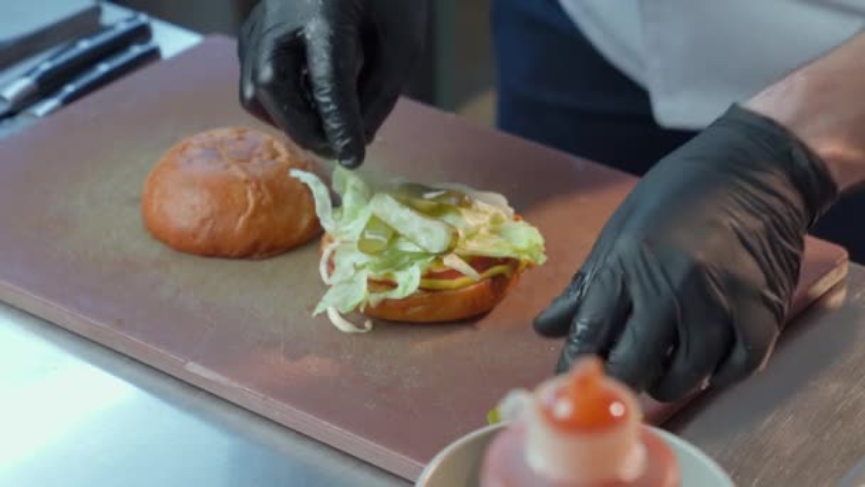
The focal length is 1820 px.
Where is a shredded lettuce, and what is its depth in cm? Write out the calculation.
Location: (410, 238)
Edge pixels: (325, 249), (532, 227)
Apparent size = √((532 − 325)² + (249 − 227)²) = 208 px
Real size ≈ 12.8 cm
Distance = focal length × real size ÷ apparent size = 1820 × 12.8 ÷ 208 = 112.0 cm
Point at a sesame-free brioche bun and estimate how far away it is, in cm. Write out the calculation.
Location: (229, 195)
Edge pixels: (144, 192), (313, 201)
Apparent size = √((313 − 144)² + (201 − 192)²) = 169 px
Real size ≈ 10.8 cm
Distance = focal length × real size ÷ apparent size = 1820 × 10.8 ÷ 169 = 116.3 cm
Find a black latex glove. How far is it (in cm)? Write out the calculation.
Location: (697, 261)
Edge pixels: (609, 372), (797, 141)
Apparent size = √((797 − 609)² + (372 − 141)²) = 298 px
Real size ≈ 15.5 cm
Distance = focal length × real size ÷ apparent size = 1820 × 15.5 ÷ 298 = 94.7 cm
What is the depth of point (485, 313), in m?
1.108
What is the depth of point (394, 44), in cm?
118.6
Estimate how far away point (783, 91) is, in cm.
101.4
